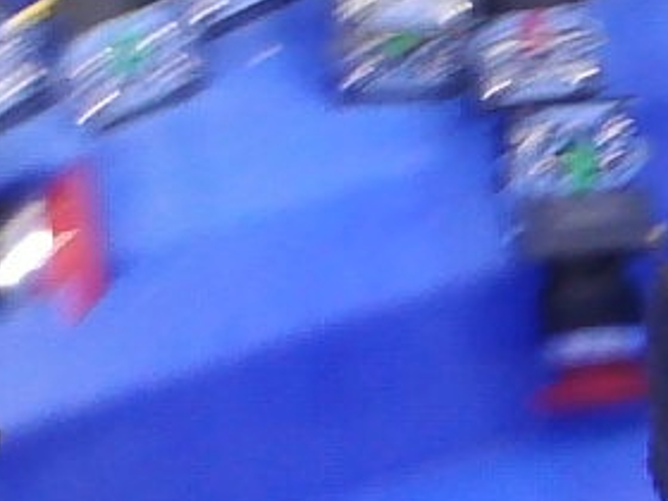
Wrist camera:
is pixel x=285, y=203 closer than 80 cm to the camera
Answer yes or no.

yes

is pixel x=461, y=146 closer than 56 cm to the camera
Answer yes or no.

yes

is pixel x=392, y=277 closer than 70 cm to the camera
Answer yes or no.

yes

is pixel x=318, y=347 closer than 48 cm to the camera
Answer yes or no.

yes

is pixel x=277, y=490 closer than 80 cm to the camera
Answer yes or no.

yes

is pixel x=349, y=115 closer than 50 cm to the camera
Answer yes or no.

yes

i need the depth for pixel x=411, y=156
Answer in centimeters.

33.3 cm.

